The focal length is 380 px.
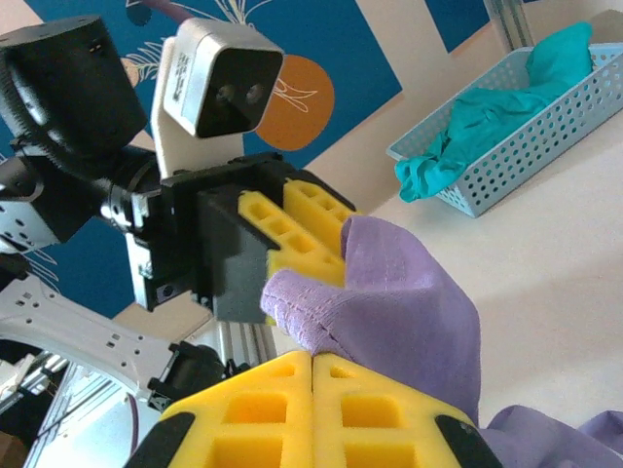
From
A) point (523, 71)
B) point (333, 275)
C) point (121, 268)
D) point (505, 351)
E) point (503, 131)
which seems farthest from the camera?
point (121, 268)

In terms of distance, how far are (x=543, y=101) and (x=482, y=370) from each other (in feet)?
1.396

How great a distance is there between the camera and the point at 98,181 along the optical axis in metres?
0.222

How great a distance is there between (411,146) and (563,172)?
0.241 m

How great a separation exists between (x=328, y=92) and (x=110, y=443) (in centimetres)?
74.0

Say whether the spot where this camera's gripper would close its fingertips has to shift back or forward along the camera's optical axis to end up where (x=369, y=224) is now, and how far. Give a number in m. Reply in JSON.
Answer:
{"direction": "forward", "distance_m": 0.057}

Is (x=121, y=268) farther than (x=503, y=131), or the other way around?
(x=121, y=268)

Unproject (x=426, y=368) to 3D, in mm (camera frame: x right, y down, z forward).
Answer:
(35, 40, 113)

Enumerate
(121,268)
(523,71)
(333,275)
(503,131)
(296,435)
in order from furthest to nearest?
(121,268) → (523,71) → (503,131) → (333,275) → (296,435)

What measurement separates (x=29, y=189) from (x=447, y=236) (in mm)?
492

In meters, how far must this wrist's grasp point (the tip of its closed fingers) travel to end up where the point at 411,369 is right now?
0.031

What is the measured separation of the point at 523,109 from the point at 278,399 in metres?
0.661

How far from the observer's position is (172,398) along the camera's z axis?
0.423m

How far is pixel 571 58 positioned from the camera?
0.558 metres

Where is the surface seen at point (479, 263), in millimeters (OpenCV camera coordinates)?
(216, 38, 484)

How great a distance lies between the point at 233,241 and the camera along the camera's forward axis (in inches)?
6.13

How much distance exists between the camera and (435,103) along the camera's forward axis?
743 millimetres

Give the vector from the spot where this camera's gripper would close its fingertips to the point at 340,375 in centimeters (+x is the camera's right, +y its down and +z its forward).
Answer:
(0.5, -0.4, -1.3)

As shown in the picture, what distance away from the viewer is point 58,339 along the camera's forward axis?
41.4 centimetres

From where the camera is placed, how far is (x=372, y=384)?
7.4 centimetres

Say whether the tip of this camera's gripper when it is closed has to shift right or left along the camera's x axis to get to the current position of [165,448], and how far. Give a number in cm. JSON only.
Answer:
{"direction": "left", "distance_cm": 2.2}

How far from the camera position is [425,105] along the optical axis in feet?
2.424

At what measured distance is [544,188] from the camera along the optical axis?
51.0cm

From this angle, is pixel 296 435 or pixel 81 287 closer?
pixel 296 435

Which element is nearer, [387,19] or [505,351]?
[505,351]

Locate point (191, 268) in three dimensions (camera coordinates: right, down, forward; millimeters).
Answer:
(-58, 17, 186)

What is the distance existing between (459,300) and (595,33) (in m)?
0.702
